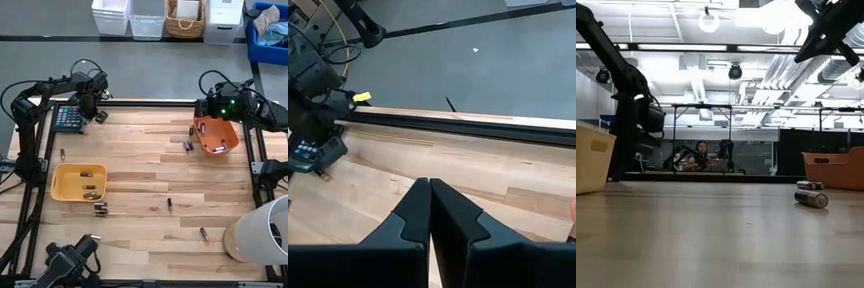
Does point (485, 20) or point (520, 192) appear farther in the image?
point (485, 20)

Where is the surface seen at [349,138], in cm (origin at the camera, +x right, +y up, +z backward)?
(-19.1, 1.3, -60.0)

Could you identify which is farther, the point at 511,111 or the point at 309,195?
the point at 511,111

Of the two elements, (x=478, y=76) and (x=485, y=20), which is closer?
(x=478, y=76)

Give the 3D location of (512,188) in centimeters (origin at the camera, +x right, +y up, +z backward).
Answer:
(11.1, -6.2, -38.1)

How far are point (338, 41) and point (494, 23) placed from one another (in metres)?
1.76

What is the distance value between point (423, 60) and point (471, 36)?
0.37 meters

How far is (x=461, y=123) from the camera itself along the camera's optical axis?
0.46m

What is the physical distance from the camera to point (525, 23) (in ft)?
5.56

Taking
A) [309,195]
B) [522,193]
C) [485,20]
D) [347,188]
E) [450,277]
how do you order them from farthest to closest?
[485,20]
[309,195]
[347,188]
[522,193]
[450,277]

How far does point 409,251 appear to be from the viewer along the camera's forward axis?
35 millimetres

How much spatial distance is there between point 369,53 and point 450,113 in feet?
7.03

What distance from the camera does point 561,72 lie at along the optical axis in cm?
141.7

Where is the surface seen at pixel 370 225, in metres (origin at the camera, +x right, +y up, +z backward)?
(-0.110, -0.144, -0.460)

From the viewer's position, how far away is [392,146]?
526mm

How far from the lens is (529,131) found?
15.73 inches

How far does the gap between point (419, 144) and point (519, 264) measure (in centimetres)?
45.7

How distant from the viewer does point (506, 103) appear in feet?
4.86

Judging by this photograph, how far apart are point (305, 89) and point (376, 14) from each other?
262.6 centimetres

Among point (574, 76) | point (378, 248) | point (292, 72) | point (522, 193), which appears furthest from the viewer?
point (574, 76)

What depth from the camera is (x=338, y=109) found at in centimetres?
50.6

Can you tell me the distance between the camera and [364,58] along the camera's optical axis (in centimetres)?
239.4

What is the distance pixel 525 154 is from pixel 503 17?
1687 mm
